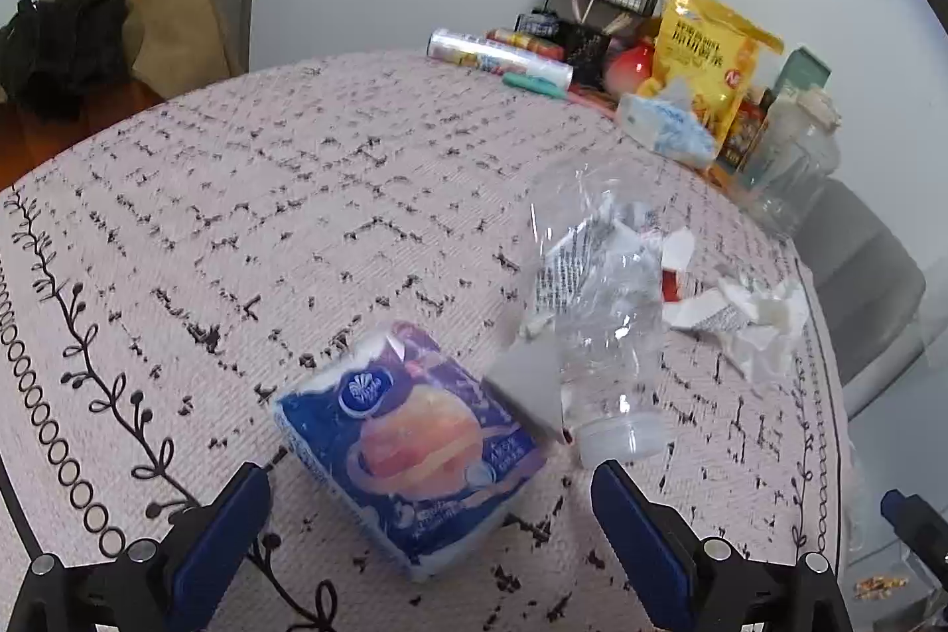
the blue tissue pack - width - 0.07 m
